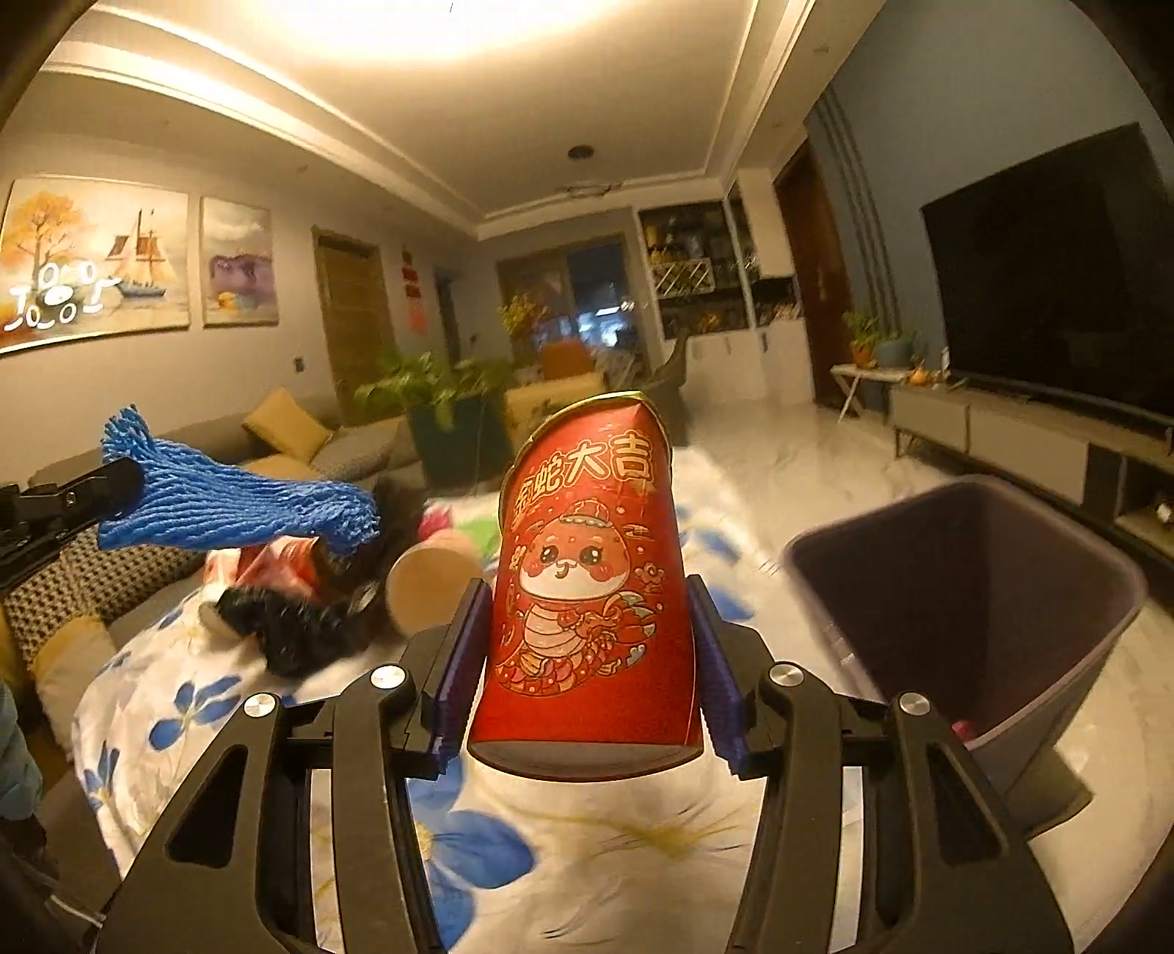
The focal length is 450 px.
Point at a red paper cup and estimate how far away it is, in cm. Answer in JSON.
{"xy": [588, 693], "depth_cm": 8.4}
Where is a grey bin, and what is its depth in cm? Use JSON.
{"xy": [963, 594], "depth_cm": 27.0}
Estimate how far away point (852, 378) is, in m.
2.834
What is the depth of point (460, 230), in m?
4.226
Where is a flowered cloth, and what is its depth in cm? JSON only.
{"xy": [633, 866], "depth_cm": 11.6}
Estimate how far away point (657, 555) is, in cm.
11.0
